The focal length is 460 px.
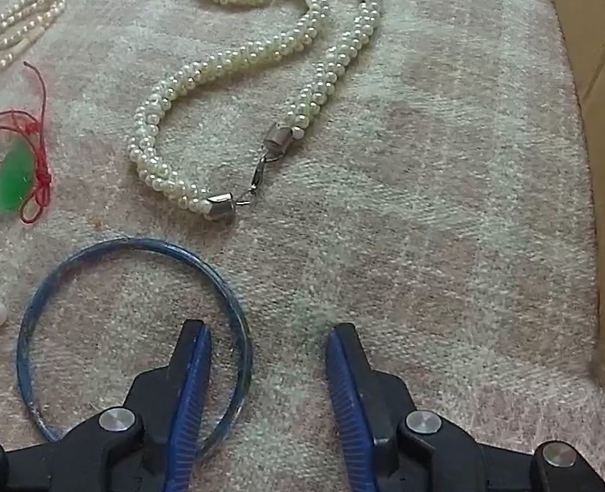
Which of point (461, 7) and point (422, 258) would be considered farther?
point (461, 7)

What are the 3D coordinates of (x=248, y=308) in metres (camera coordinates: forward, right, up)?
(0.127, -0.015, -0.017)

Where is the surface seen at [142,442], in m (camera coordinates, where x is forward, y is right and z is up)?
(0.073, -0.027, -0.035)

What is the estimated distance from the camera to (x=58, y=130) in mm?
147

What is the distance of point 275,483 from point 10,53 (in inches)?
7.79

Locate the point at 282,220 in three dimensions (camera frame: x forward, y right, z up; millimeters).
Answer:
(136, -6, 7)

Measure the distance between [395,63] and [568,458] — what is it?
0.452ft

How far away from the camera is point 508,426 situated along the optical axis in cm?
11.5

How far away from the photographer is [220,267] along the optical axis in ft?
0.429

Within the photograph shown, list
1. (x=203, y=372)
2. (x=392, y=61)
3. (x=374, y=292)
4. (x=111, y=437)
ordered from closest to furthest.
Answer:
(x=111, y=437)
(x=203, y=372)
(x=374, y=292)
(x=392, y=61)

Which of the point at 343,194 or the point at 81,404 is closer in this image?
the point at 81,404

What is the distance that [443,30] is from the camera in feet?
0.539

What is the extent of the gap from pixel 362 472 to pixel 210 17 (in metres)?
0.167

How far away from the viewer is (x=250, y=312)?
4.98 inches

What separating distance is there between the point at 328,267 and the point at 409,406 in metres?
0.052

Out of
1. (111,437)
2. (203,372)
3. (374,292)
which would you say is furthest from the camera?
(374,292)

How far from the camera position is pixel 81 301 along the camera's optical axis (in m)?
0.126

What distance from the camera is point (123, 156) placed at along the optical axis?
5.65 inches

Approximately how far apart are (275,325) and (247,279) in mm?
15

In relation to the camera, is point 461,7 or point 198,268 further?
point 461,7

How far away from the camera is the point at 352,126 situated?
0.478 ft

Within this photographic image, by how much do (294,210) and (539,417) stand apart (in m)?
0.096

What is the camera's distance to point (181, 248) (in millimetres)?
132
